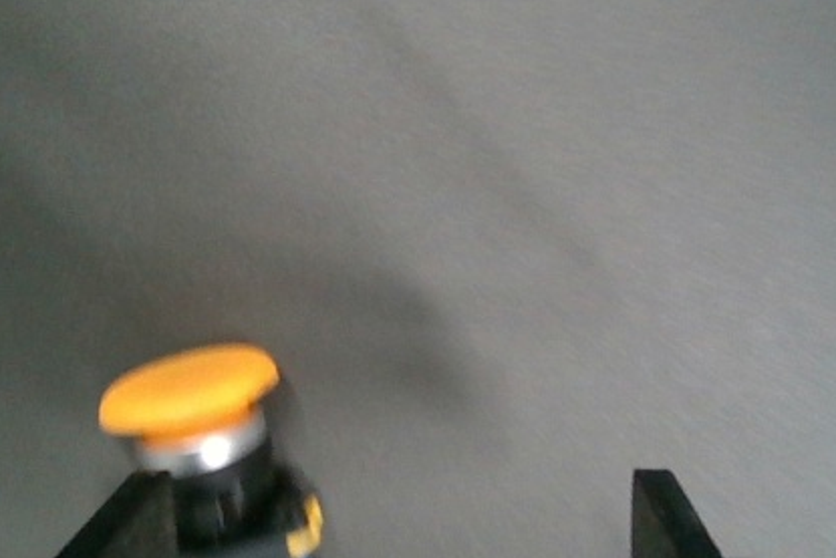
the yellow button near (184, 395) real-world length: 3.8 cm
